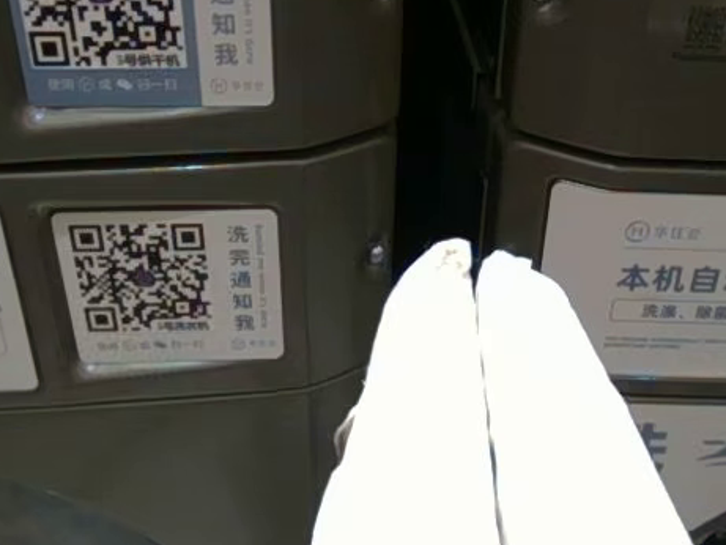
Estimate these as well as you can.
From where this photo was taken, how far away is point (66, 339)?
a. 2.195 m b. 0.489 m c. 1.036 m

b. 0.489 m

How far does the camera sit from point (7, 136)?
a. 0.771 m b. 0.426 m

b. 0.426 m

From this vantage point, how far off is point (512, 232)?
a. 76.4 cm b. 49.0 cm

b. 49.0 cm

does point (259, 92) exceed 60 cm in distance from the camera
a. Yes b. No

b. No

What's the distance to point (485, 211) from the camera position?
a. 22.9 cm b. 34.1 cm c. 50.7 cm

c. 50.7 cm

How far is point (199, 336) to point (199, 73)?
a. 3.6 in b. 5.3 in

b. 5.3 in

